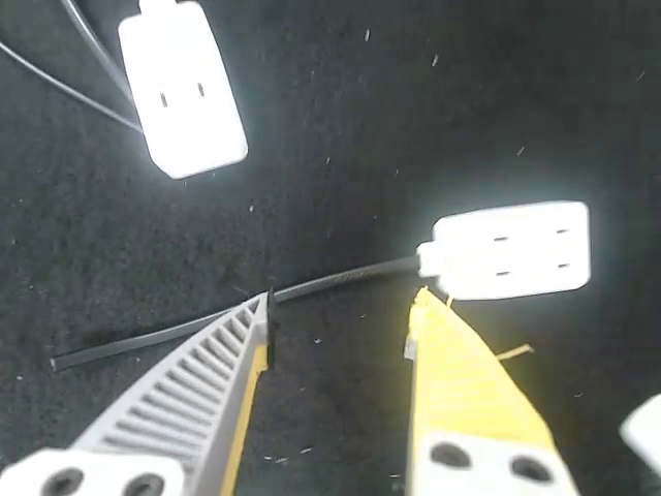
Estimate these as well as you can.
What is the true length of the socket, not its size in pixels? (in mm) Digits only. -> 59
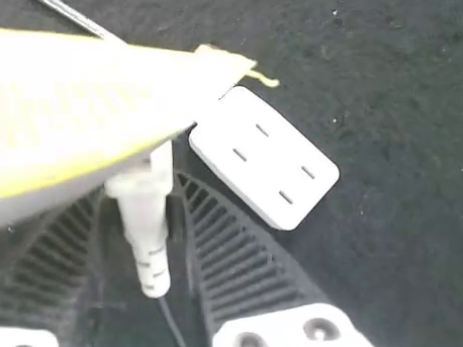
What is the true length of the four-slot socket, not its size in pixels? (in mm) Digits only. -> 46
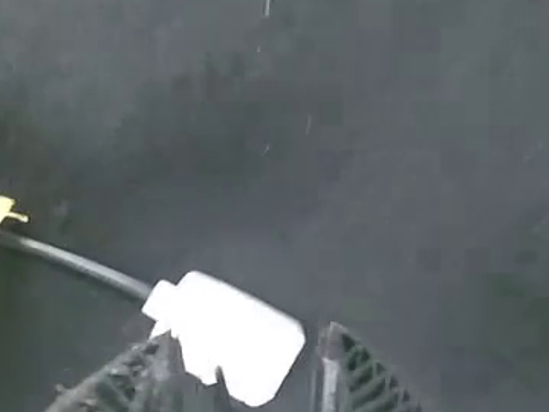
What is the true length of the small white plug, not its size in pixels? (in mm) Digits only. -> 60
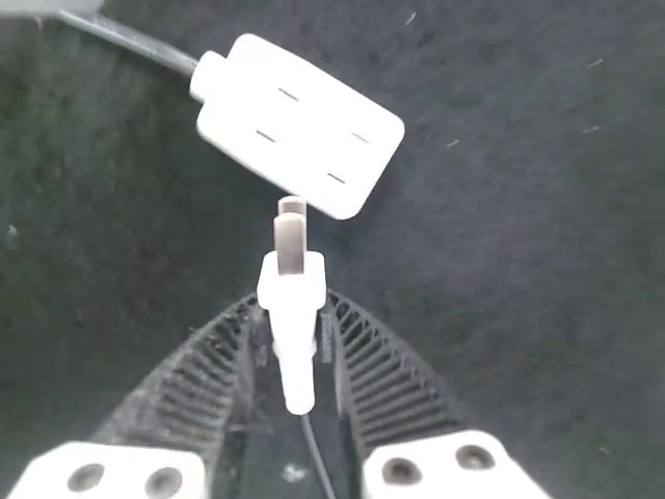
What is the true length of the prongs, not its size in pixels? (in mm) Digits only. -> 19
